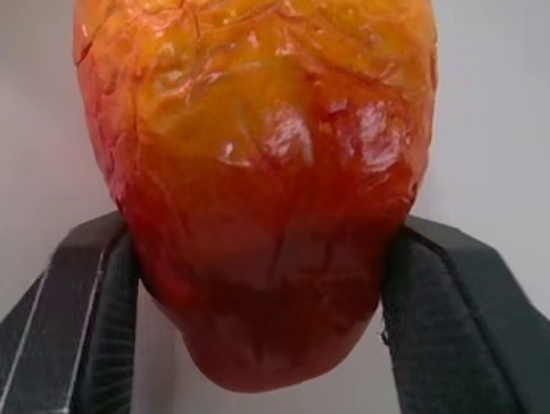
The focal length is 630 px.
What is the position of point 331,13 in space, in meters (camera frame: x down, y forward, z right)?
(-0.024, 0.080, 0.007)

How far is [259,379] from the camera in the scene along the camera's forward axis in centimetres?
9.2

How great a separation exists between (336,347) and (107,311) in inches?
1.46

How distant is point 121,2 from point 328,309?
50 millimetres

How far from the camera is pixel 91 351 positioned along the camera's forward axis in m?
0.064

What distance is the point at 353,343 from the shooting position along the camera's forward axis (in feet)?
0.313

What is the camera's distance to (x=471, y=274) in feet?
0.247

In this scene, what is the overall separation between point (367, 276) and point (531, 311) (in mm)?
23

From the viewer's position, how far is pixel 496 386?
6.5 cm

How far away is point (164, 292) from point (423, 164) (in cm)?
4.0

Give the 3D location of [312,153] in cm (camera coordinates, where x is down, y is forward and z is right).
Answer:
(-0.6, 7.7, 0.4)

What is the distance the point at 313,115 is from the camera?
77 millimetres

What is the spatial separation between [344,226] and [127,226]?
0.095 feet

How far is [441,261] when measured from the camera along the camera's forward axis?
78mm

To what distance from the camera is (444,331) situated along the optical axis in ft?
0.246

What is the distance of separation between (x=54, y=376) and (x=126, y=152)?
0.097 ft

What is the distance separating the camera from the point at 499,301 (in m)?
0.072

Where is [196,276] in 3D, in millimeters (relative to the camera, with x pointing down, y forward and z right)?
(9, 81, -10)
